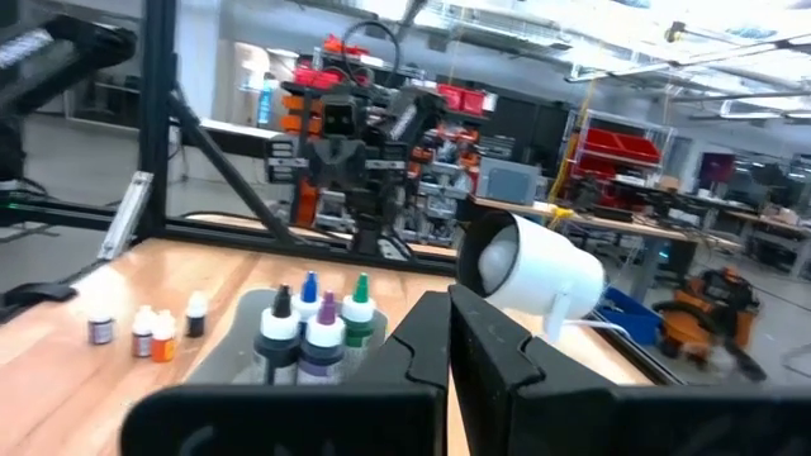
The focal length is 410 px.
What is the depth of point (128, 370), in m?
0.365
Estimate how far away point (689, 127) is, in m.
4.861
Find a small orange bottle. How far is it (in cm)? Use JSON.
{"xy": [165, 342], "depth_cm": 38.0}
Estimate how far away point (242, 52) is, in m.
4.387
